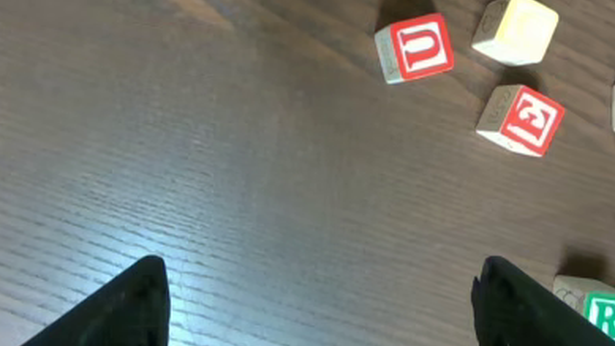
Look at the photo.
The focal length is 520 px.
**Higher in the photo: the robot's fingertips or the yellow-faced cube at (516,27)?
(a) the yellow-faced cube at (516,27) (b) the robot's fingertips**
(a) the yellow-faced cube at (516,27)

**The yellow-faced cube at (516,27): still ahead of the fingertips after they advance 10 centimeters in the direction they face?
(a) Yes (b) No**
(a) Yes

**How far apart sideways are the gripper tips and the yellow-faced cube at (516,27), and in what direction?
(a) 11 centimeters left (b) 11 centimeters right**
(b) 11 centimeters right

